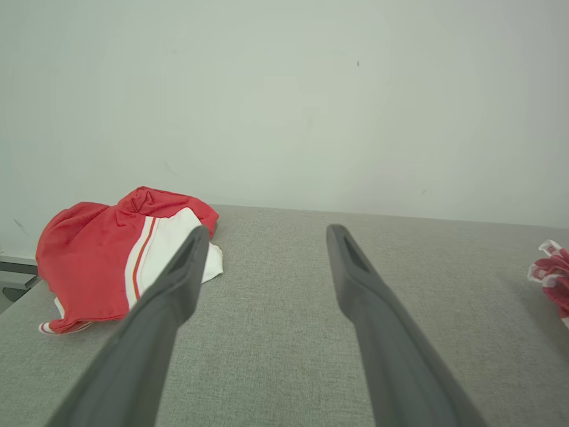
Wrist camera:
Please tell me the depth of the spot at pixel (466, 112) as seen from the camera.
59.1 cm
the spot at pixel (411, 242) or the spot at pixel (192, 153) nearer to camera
the spot at pixel (411, 242)
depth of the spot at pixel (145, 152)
63.9 cm
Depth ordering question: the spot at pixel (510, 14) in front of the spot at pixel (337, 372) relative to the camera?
no
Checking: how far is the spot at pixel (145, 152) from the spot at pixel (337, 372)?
61.1 cm
